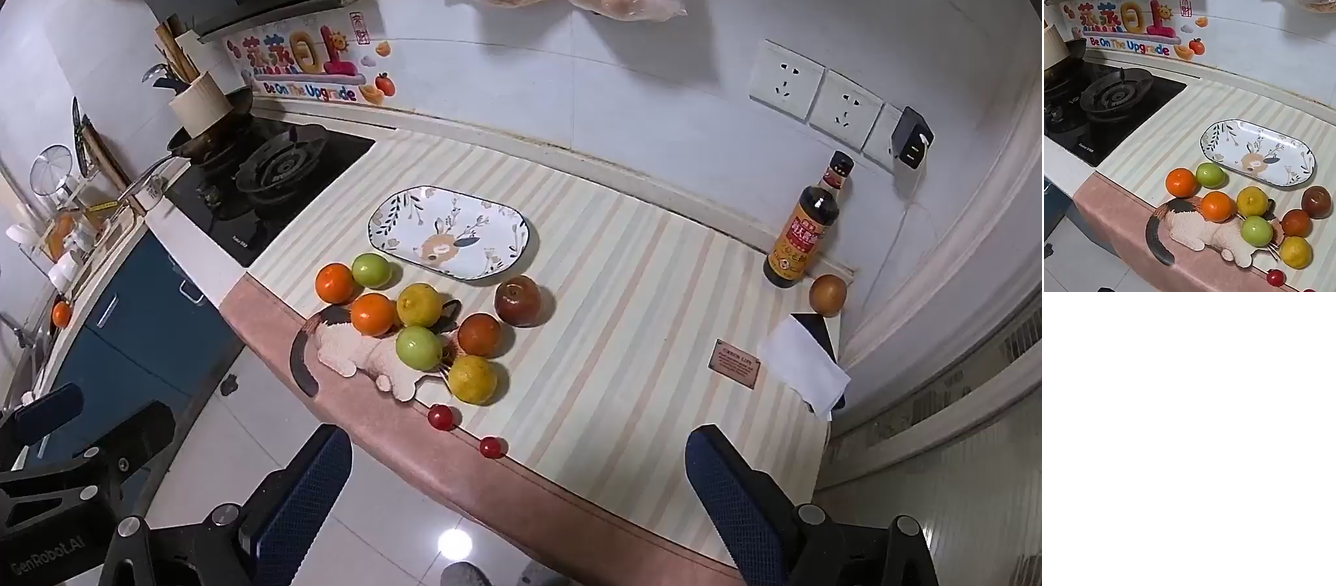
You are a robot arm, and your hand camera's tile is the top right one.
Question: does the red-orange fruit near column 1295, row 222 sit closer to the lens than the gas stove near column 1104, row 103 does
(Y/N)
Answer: Y

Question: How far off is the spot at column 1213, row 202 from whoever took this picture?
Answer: 0.506 meters

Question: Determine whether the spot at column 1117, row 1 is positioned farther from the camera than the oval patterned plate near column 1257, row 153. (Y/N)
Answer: Y

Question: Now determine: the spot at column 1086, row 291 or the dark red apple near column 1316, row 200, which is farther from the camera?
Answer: The spot at column 1086, row 291

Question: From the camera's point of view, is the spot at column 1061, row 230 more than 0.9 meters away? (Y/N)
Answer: Y

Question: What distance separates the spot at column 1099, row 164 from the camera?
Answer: 0.686 meters

